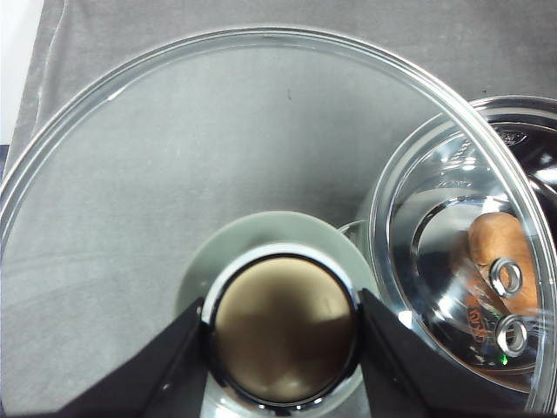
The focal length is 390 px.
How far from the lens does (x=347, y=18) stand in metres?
0.539

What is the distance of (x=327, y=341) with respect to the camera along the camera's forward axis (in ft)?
0.350

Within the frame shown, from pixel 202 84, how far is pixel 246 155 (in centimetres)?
12.1

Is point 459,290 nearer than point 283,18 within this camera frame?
Yes

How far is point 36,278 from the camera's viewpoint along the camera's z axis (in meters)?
0.448

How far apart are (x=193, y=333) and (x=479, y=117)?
0.147 metres

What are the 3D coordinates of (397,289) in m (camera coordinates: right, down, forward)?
(0.080, 0.060, 0.294)

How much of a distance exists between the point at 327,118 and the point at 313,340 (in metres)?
0.415

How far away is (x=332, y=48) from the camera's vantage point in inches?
6.62

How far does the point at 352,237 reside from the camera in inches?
13.38

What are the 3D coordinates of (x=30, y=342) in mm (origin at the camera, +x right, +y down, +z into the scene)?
(-278, 144, 425)

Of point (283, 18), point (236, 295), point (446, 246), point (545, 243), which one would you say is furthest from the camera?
point (283, 18)

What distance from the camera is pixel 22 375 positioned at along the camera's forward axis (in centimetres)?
41.5

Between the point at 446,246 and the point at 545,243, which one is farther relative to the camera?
the point at 446,246

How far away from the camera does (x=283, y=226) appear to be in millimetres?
124

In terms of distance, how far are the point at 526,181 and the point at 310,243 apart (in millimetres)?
111

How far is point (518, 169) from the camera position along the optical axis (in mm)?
172

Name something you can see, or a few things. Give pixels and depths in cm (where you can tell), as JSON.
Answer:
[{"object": "glass lid", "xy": [262, 157]}, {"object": "potato", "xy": [496, 248], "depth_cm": 33.8}, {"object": "steamer", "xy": [470, 219], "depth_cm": 38.4}]
